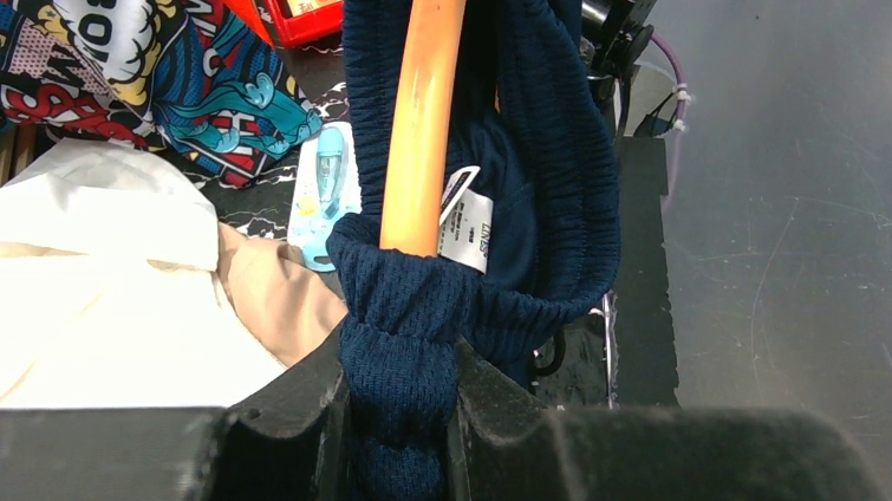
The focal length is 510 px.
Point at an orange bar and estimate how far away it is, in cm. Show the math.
Position in the image: (417, 151)
Edge pixels: (395, 105), (449, 111)
Apparent size = √((449 − 395)² + (111 − 105)²) = 54 px
Actual size ≈ 1.1 cm
Distance from the camera = focal length × actual size ÷ apparent size = 510 × 1.1 ÷ 54 = 10.4 cm
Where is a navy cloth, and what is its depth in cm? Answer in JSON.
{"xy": [421, 301], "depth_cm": 9.0}
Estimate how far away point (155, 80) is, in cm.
46.5
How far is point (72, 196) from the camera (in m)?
0.468
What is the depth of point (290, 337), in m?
0.428
